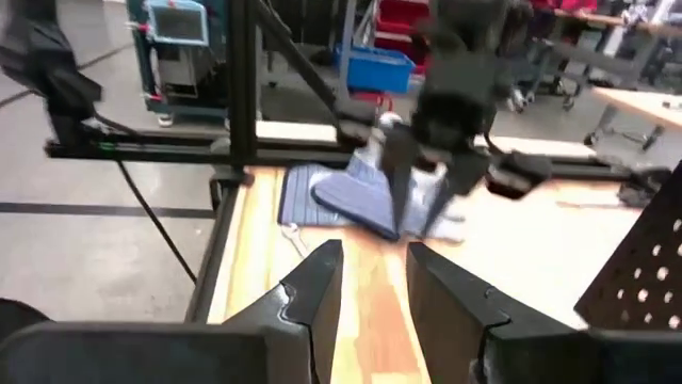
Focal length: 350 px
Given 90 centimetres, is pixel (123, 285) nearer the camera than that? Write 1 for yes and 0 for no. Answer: 0
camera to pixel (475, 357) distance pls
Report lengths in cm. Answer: 6.1 centimetres.
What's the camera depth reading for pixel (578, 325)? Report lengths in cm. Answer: 34.8 centimetres.
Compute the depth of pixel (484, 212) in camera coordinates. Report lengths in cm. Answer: 51.1 centimetres.
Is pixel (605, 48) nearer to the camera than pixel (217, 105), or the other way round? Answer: Pixel (217, 105).
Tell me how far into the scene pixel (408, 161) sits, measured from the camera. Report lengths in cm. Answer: 30.7 centimetres.
